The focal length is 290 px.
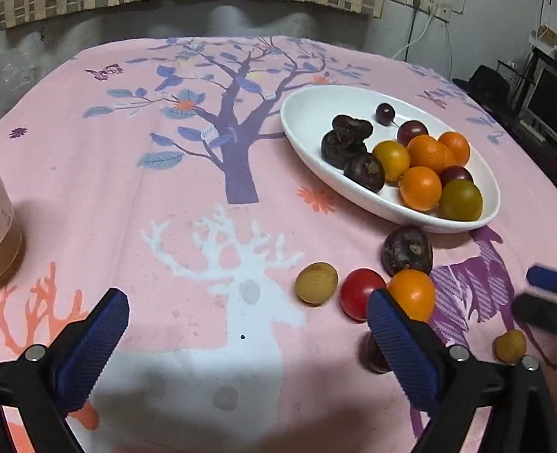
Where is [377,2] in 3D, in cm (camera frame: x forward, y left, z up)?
(75.4, -36.9, 75.4)

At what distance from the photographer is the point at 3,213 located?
125 mm

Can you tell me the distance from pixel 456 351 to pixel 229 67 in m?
0.46

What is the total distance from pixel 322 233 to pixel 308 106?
0.586ft

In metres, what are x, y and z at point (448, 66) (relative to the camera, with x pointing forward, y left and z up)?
(1.074, -0.834, 0.733)

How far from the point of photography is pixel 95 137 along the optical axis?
251 mm

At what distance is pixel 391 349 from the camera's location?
0.305ft

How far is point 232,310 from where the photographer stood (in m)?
0.17

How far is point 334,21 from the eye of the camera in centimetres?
90.8

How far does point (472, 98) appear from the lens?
101.6 centimetres

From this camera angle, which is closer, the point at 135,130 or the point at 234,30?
the point at 135,130

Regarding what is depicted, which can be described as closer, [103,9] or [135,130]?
[135,130]

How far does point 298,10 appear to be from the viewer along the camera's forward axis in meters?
0.86

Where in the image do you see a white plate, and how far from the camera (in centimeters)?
[299,119], 29.8 centimeters

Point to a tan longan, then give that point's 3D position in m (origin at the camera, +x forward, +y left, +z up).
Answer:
(315,276), at (0.169, -0.022, -0.029)

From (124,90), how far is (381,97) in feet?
1.17

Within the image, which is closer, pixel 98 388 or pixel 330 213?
pixel 98 388

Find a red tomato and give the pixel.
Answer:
(361, 293)

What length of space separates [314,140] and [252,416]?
9.95 inches

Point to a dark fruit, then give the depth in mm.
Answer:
(407,250), 192 mm

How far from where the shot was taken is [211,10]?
803 mm

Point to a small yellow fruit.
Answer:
(509, 346)
